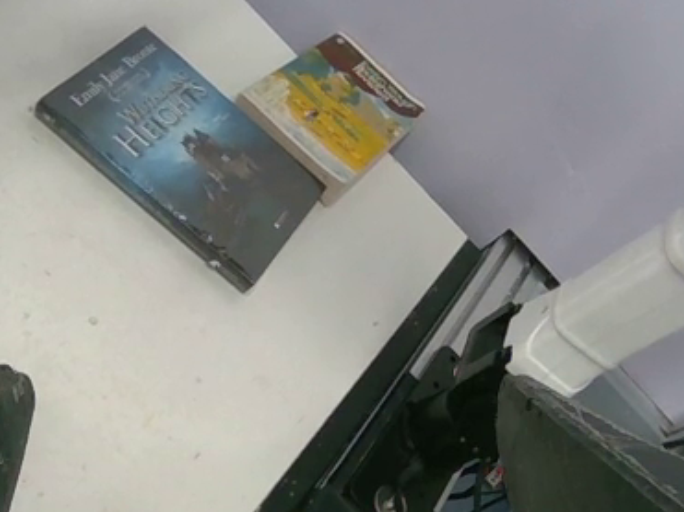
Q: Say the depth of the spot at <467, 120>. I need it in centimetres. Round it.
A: 86
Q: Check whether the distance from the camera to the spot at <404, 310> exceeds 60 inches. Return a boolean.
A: false
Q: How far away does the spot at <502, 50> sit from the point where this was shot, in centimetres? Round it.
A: 81
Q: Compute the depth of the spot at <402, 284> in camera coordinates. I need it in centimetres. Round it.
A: 76
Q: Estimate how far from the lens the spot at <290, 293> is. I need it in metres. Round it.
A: 0.68
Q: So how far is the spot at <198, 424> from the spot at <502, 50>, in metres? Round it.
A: 0.48
